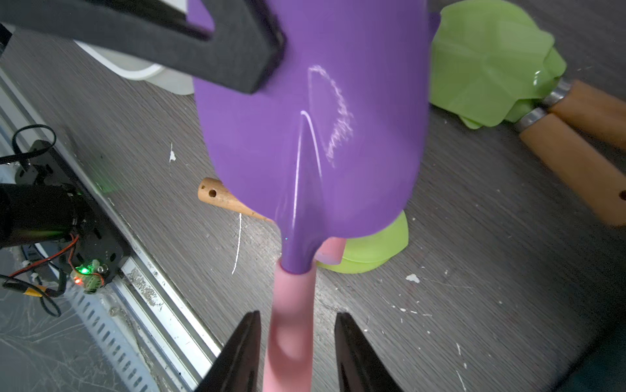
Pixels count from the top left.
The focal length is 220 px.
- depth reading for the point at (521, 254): 6.9 inches
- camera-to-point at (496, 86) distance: 6.5 inches
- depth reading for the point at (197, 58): 2.3 inches
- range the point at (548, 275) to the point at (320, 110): 9.1 inches
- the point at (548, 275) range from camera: 6.8 inches
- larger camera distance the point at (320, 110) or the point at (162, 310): the point at (162, 310)
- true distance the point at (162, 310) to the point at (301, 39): 11.9 inches
